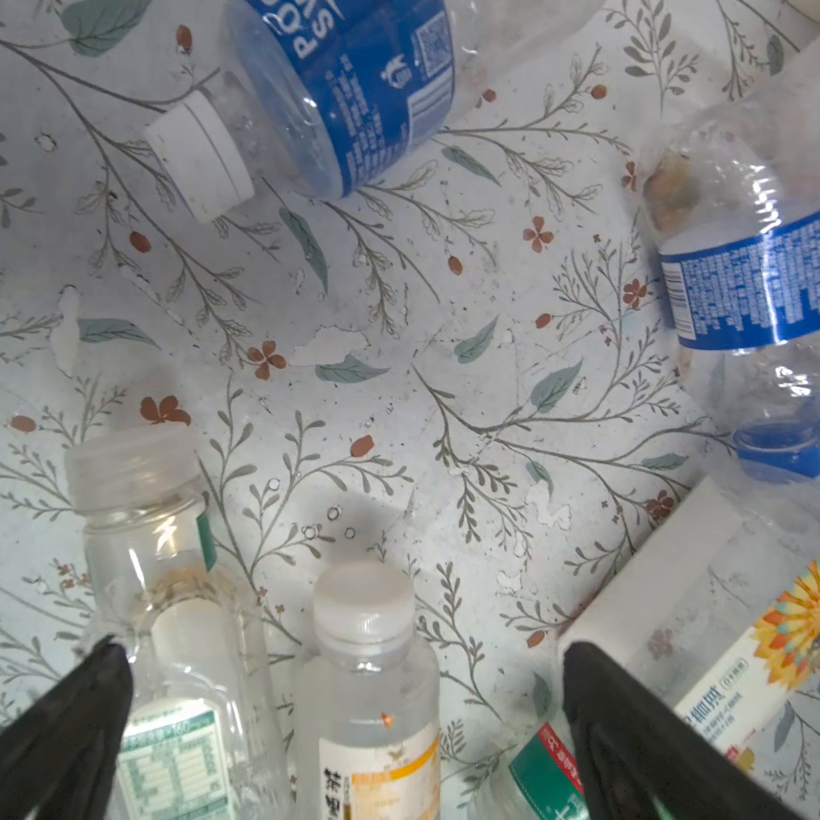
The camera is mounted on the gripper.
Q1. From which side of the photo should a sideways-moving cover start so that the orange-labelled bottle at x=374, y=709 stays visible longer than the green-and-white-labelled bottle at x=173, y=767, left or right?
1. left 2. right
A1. 1.

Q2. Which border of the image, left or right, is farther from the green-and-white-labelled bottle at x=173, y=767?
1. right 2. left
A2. 1.

